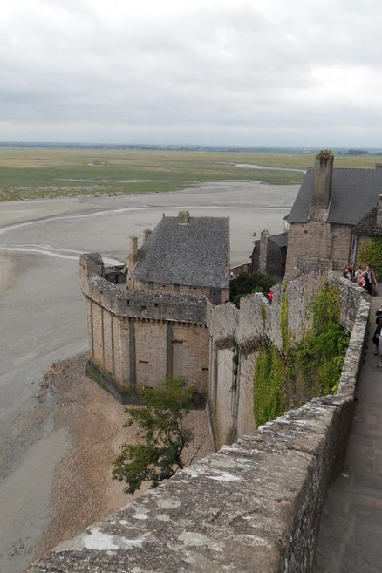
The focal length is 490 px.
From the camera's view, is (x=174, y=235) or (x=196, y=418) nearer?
(x=196, y=418)

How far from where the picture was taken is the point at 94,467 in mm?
19584

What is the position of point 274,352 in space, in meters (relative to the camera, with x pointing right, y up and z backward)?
(2.41, -1.92, -14.21)

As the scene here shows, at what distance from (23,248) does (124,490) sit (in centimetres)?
4674

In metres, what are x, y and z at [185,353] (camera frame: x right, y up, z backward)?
(-0.27, -3.20, -23.48)

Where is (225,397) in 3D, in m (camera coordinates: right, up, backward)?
(1.36, -4.36, -19.34)

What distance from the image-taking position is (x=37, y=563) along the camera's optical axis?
3.00 meters

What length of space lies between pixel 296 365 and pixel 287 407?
3.64ft

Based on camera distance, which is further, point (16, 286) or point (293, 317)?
point (16, 286)

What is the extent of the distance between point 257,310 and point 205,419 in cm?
924

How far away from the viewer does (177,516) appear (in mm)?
3628

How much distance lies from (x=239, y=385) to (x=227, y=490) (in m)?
13.7

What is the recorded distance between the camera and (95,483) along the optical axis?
18593 mm

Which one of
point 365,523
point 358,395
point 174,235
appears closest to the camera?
point 365,523

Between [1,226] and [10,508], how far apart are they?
6050 cm

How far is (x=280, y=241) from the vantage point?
38.5 meters

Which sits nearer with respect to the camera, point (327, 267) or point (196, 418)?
point (196, 418)

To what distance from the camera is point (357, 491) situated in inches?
246

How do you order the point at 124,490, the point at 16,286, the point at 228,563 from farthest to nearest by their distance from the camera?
the point at 16,286, the point at 124,490, the point at 228,563

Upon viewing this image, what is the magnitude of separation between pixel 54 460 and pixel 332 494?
16461 millimetres

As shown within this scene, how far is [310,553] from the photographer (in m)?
4.54

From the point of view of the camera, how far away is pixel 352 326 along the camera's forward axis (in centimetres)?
1089

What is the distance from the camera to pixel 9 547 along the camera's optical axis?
50.7ft
